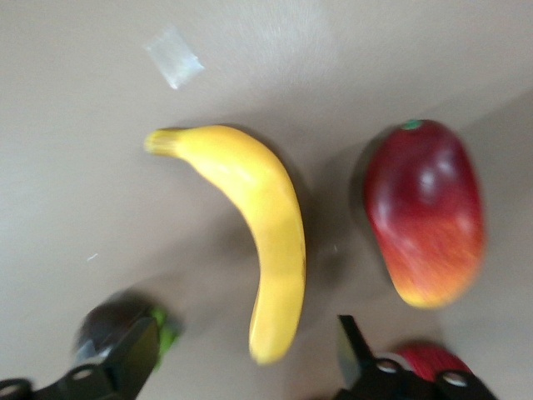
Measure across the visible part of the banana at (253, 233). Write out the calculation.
Actual span ≈ 14.7 cm
Endpoints: (199, 127), (298, 321)
Apparent span = √((298 − 199)² + (321 − 127)²) = 218 px
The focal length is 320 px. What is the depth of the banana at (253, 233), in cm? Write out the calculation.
Distance = focal length × actual span ÷ apparent span = 320 × 14.7 ÷ 218 = 21.6 cm
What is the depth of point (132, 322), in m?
0.231
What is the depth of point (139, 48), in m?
0.193
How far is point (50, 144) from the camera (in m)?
0.216
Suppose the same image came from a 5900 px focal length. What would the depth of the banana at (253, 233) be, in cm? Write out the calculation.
Distance = focal length × actual span ÷ apparent span = 5900 × 14.7 ÷ 218 = 397.8 cm
